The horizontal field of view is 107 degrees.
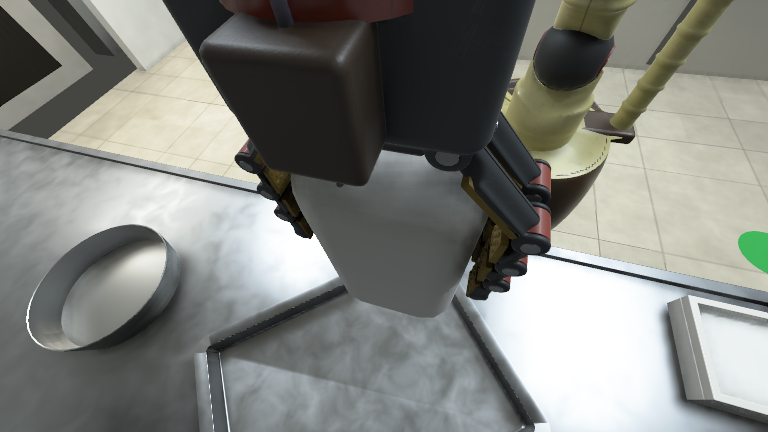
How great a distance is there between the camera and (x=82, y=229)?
77.5 cm

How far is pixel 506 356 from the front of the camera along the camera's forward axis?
0.50 metres

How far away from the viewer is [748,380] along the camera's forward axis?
46.6cm

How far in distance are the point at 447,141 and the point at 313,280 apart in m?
0.62

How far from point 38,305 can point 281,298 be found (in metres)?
0.51

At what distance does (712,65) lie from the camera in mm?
2186

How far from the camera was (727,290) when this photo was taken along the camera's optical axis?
22.09 inches

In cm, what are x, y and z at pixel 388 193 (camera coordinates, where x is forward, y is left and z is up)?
(14.2, -0.2, 1.1)

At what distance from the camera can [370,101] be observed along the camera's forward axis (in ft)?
0.21

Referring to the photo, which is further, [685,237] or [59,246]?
[685,237]

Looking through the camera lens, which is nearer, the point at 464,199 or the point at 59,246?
the point at 464,199

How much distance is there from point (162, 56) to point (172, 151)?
155.9cm

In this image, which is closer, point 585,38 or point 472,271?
point 472,271

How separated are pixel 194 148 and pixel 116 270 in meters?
1.85

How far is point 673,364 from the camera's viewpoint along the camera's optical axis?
515mm

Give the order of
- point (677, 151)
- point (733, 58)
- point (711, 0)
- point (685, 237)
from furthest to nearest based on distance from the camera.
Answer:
point (733, 58) → point (677, 151) → point (685, 237) → point (711, 0)

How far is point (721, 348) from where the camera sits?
0.49 meters

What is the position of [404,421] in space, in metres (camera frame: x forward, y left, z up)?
(0.495, -0.035, -0.353)

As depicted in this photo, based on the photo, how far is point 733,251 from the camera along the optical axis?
4.895 feet

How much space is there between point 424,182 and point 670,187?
2.33 metres

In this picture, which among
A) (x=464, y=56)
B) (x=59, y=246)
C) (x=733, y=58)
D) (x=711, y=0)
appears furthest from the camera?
(x=733, y=58)

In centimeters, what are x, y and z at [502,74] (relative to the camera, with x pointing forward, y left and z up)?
(6.4, -2.6, 3.2)

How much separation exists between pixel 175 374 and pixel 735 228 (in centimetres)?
252.4
